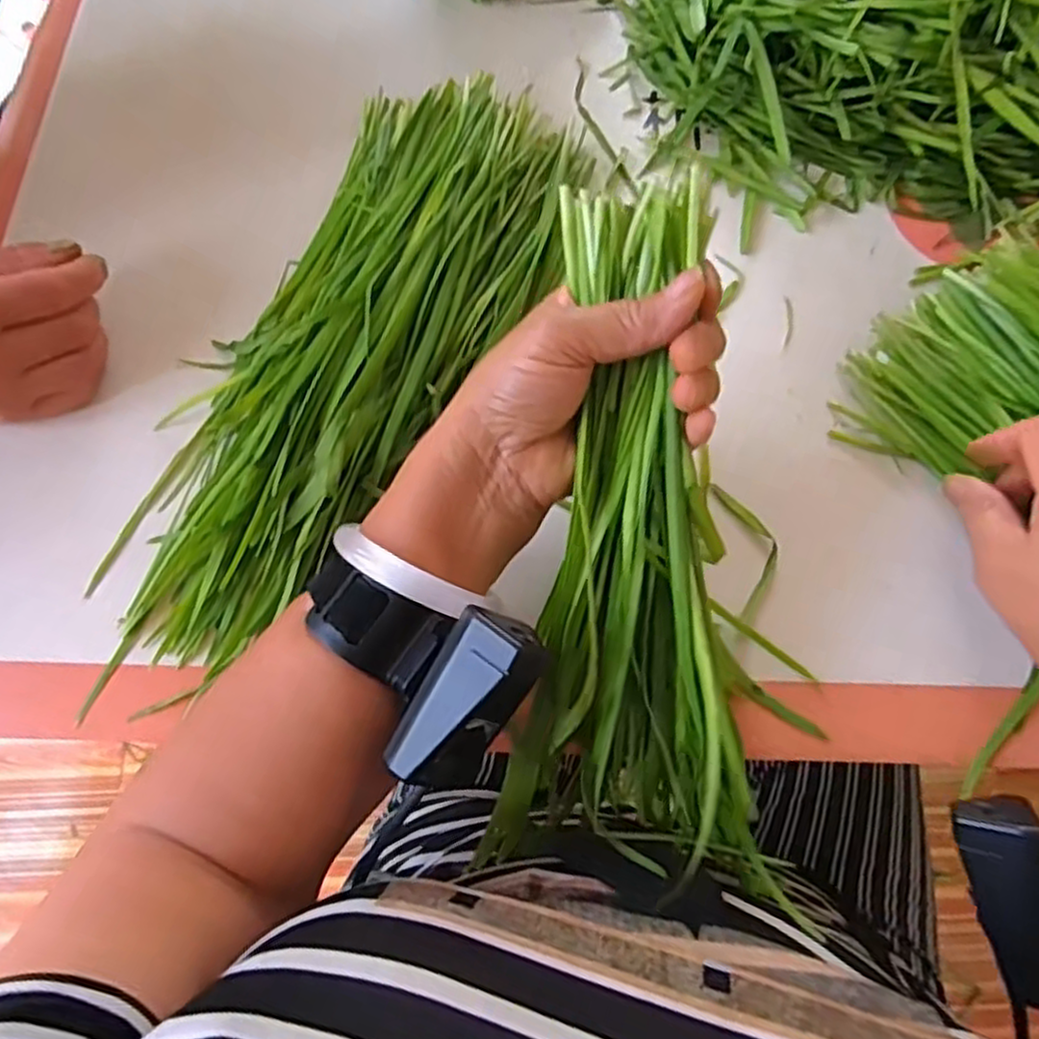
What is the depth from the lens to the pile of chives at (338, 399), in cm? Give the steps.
Opposite edges: (493, 81), (77, 721)
True size across the line of sight: about 38.9 cm
Apparent size = sqrt((493 - 77)^2 + (721 - 81)^2) = 763 px
Focal length: about 730 px
Depth = focal length * true size / apparent size = 730 * 38.9 / 763 = 37.2 cm
